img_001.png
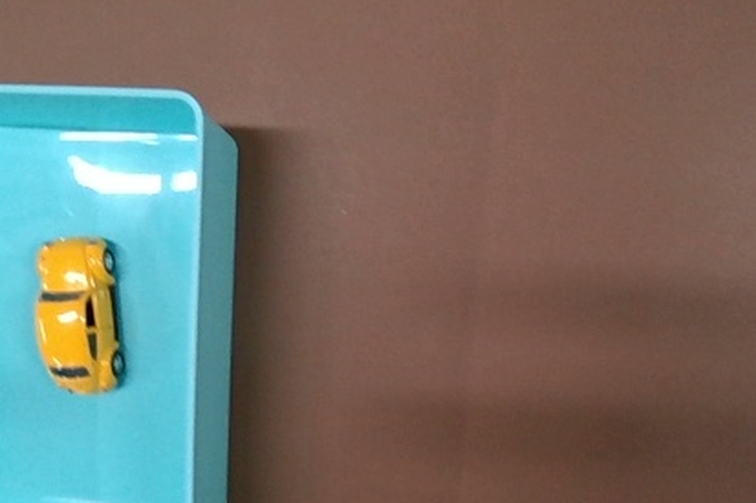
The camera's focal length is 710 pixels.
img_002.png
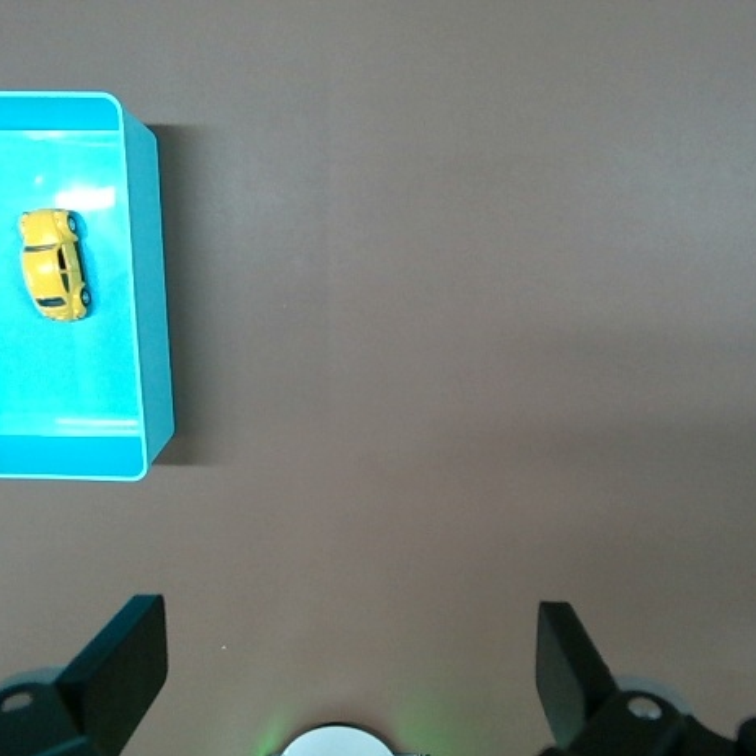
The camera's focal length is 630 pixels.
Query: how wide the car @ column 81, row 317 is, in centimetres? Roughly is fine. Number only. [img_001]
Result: 5
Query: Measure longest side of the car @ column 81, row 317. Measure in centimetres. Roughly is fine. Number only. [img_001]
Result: 10
